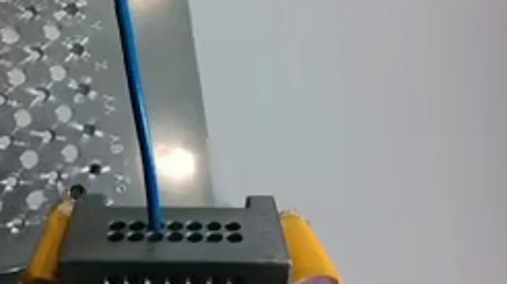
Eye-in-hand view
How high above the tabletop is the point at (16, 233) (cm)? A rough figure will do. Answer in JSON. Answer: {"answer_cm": 0}
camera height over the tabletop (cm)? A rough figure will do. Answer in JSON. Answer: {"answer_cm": 31}
